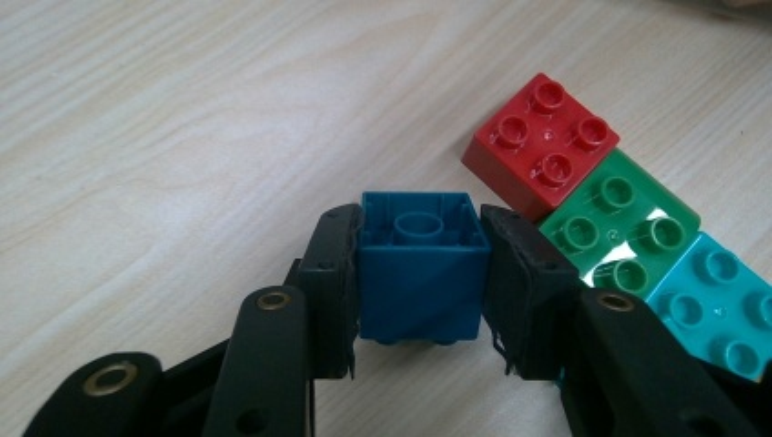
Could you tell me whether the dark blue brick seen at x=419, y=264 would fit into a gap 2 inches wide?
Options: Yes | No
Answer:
Yes
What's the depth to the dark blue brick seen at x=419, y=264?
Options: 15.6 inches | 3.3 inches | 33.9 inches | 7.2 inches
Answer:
3.3 inches
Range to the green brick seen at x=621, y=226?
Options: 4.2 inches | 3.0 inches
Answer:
4.2 inches
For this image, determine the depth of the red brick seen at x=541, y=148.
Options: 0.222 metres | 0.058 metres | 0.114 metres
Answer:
0.114 metres
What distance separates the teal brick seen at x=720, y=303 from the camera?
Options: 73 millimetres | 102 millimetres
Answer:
102 millimetres
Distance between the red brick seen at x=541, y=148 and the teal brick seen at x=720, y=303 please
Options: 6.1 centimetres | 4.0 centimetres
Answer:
6.1 centimetres
